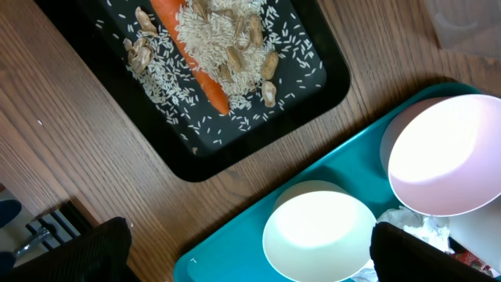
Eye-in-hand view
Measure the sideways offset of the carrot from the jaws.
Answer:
3.2 centimetres to the left
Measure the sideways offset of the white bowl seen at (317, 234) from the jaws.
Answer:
8.1 centimetres to the right
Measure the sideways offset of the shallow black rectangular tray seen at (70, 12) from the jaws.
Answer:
16.6 centimetres to the left
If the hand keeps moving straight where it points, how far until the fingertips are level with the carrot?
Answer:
17.0 centimetres
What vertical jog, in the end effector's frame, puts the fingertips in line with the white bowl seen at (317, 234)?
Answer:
16.6 centimetres down
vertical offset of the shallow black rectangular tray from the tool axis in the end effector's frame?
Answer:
7.7 centimetres up
